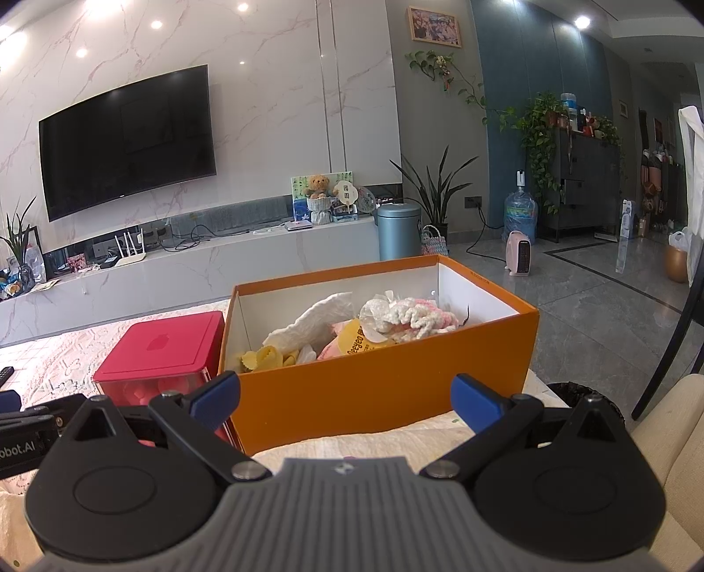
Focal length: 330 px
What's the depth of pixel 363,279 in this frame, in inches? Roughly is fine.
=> 17 in
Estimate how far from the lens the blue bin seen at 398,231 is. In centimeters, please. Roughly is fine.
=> 169 cm
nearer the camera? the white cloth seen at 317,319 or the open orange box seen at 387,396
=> the open orange box
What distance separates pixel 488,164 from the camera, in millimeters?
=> 2185 mm
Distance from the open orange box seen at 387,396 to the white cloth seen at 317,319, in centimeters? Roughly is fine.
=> 13 cm
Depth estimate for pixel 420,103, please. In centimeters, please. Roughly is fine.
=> 191 cm
